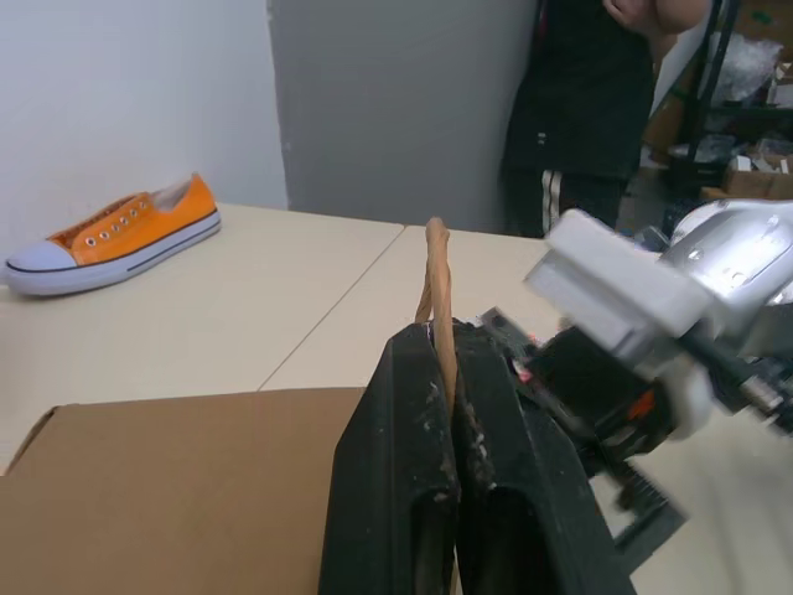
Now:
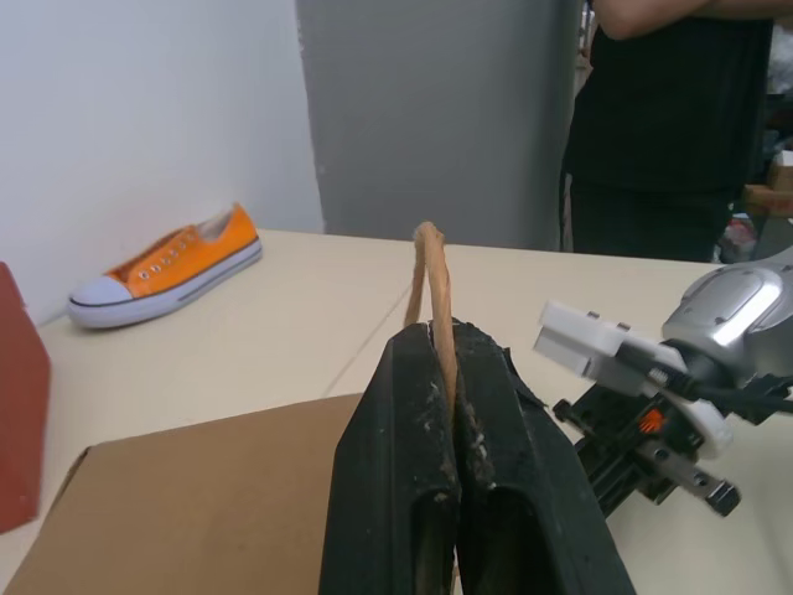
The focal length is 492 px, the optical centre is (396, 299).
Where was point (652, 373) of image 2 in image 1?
moved
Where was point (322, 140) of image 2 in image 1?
[289, 114]
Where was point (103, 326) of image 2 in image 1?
[44, 294]
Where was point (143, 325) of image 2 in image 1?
[89, 294]
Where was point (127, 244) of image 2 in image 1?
[74, 209]
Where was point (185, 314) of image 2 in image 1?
[135, 284]
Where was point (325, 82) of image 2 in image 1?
[293, 53]
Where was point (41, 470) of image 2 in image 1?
out of view
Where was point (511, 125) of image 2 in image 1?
[481, 110]
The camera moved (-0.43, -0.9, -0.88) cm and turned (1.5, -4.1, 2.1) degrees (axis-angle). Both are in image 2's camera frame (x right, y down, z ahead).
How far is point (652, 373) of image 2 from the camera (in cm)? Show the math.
Match in image 1: it moved, so can't triangulate
Depth: about 20.8 cm
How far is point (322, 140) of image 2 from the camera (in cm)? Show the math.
Match in image 1: (289, 114)
Lens distortion: small
With the camera's turn undone = (289, 114) rotated by (-1.5, 4.1, -2.1) degrees = (320, 134)
Parallax in y = 134 - 140 = -6 px, too small to triangulate
Depth: about 93.8 cm
